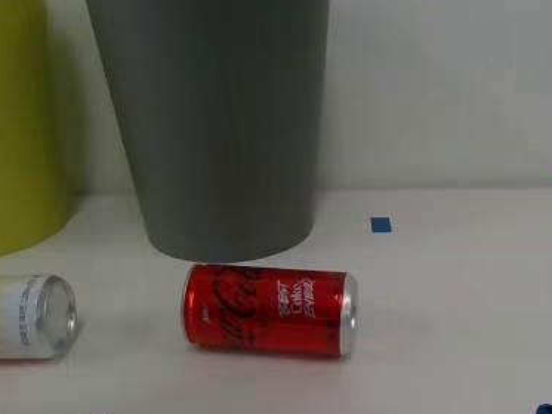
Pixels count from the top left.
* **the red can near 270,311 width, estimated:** 54 millimeters
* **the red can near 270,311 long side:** 105 millimeters
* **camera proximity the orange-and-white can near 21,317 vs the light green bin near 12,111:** the orange-and-white can
